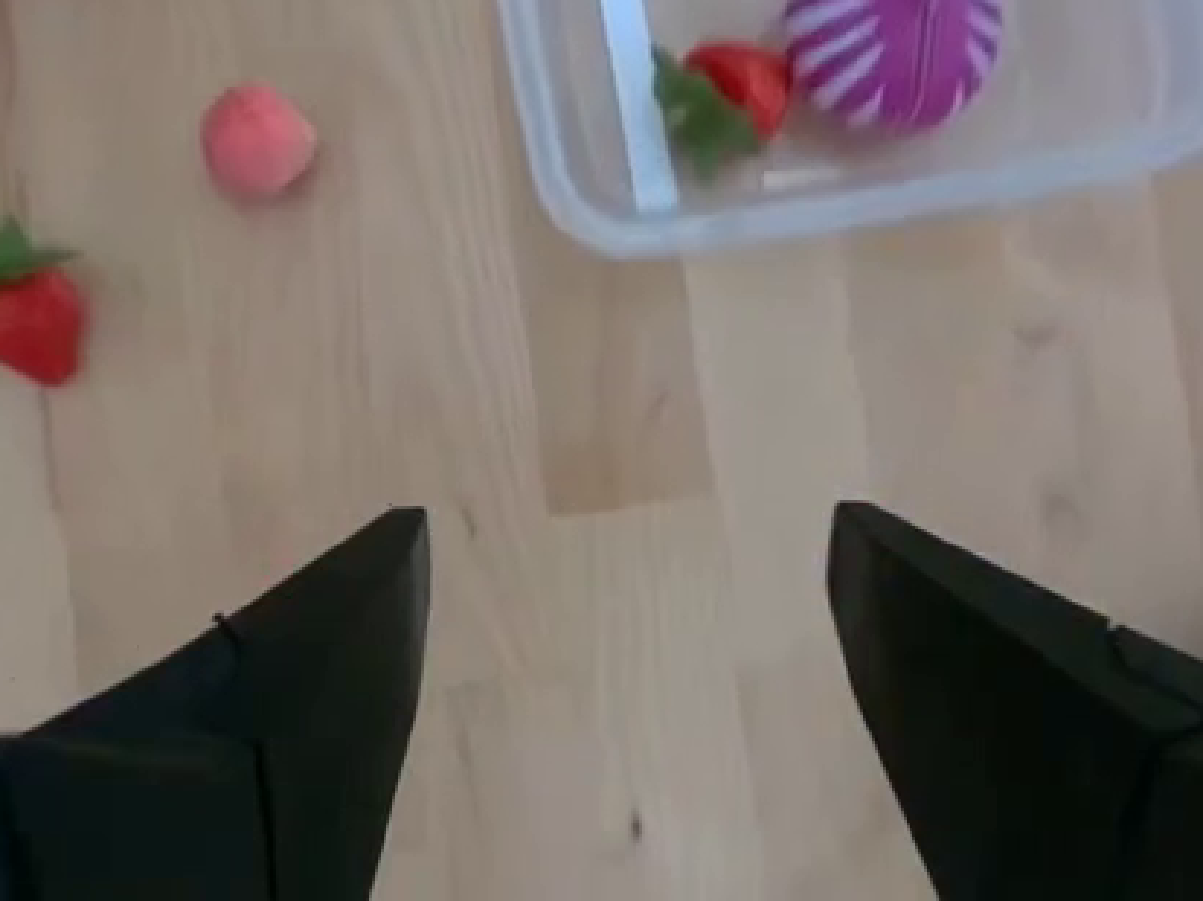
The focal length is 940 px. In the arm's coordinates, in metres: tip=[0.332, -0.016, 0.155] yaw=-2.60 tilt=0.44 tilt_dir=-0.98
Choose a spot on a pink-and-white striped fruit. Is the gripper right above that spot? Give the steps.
Pink-and-white striped fruit: pixel (896, 1)
Going straight down, the gripper lands at: (583, 488)
Gap right in the image ≈ 0.076 m
Gap up in the image ≈ 0.123 m
Image right, in the arm's axes = (cos(yaw), sin(yaw)) = (cos(-2.60), sin(-2.60)) = (-0.857, -0.516)
Image up, in the arm's axes = (-sin(yaw), cos(yaw)) = (0.516, -0.857)
Move = gap right · image right + gap up · image up = 0.076 · (-0.857, -0.516) + 0.123 · (0.516, -0.857) = (-0.002, -0.145) m
Target = tip + move = (0.332, -0.016) + (-0.002, -0.145) = (0.330, -0.161) m
Length of the move = √((-0.002)² + (-0.145)²) = 0.145 m
Lined up (within 0.02 m)? 0.145 ≥ 0.02, so no
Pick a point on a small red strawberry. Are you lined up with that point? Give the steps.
Small red strawberry: pixel (18, 315)
Going straight down, the gripper lands at: (583, 488)
Gap right in the image ≈ -0.150 m
Gap up in the image ≈ 0.045 m
Image right, in the arm's axes = (cos(yaw), sin(yaw)) = (cos(-2.60), sin(-2.60)) = (-0.857, -0.516)
Image up, in the arm's axes = (-sin(yaw), cos(yaw)) = (0.516, -0.857)
Move = gap right · image right + gap up · image up = -0.150 · (-0.857, -0.516) + 0.045 · (0.516, -0.857) = (0.152, 0.039) m
Target = tip + move = (0.332, -0.016) + (0.152, 0.039) = (0.484, 0.023) m
Length of the move = √(0.152² + 0.039²) = 0.157 m
Lined up (within 0.02 m)? 0.157 ≥ 0.02, so no
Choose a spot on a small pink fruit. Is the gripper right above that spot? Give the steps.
Small pink fruit: pixel (257, 129)
Going straight down, the gripper lands at: (583, 488)
Gap right in the image ≈ -0.088 m
Gap up in the image ≈ 0.096 m
Image right, in the arm's axes = (cos(yaw), sin(yaw)) = (cos(-2.60), sin(-2.60)) = (-0.857, -0.516)
Image up, in the arm's axes = (-sin(yaw), cos(yaw)) = (0.516, -0.857)
Move = gap right · image right + gap up · image up = -0.088 · (-0.857, -0.516) + 0.096 · (0.516, -0.857) = (0.125, -0.037) m
Target = tip + move = (0.332, -0.016) + (0.125, -0.037) = (0.457, -0.053) m
Length of the move = √(0.125² + (-0.037)²) = 0.130 m
Lined up (within 0.02 m)? 0.130 ≥ 0.02, so no
